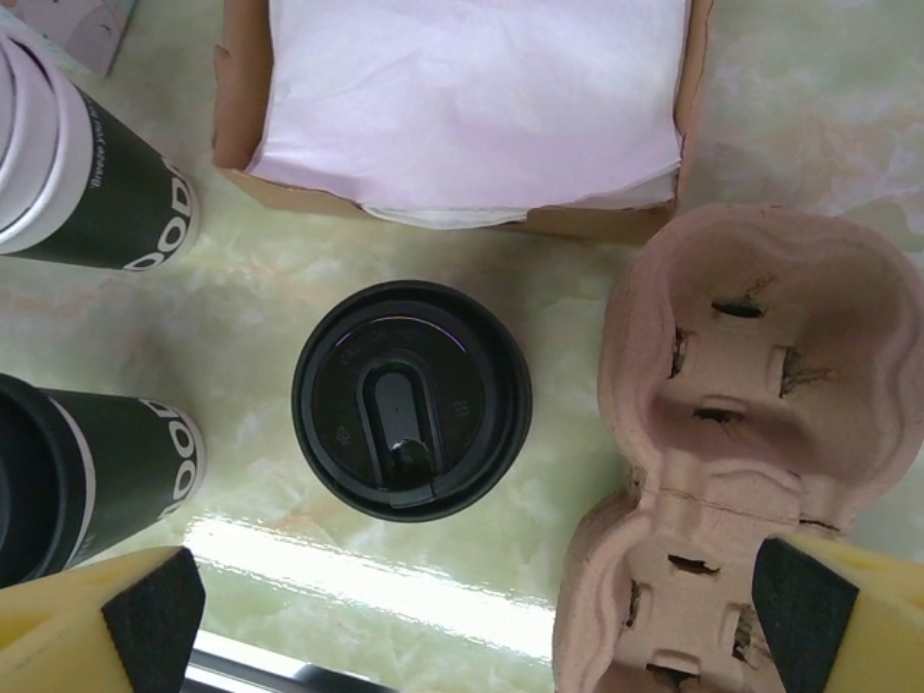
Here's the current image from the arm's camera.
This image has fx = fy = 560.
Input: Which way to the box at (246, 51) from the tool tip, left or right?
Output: I'd say left.
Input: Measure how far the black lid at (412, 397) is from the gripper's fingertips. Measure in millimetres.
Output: approx 104 millimetres
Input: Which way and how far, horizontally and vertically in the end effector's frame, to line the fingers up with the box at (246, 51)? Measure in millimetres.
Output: The sideways and vertical offset from the gripper's axis to the box at (246, 51) is 107 millimetres to the left and 89 millimetres up.
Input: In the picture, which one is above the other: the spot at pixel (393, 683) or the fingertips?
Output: In the picture, the fingertips are above the spot at pixel (393, 683).
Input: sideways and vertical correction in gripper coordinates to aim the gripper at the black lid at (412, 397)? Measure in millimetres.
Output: It's 20 millimetres to the left and 24 millimetres down.
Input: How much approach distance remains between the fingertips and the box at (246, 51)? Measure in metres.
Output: Something like 0.231 metres.
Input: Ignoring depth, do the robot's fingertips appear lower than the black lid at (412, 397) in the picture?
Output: Yes.
